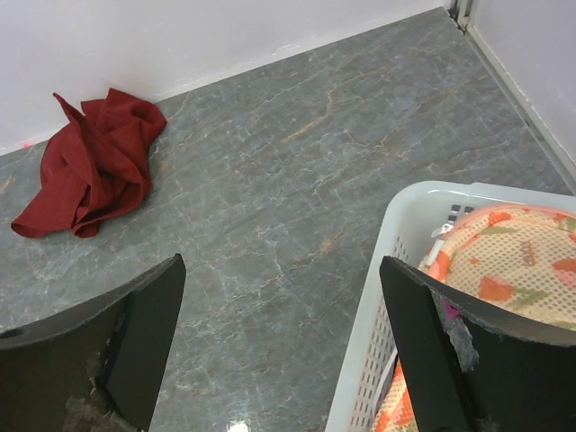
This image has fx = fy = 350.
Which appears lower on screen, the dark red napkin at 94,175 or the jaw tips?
the jaw tips
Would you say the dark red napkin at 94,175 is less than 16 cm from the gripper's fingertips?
no
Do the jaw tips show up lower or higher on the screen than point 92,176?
lower
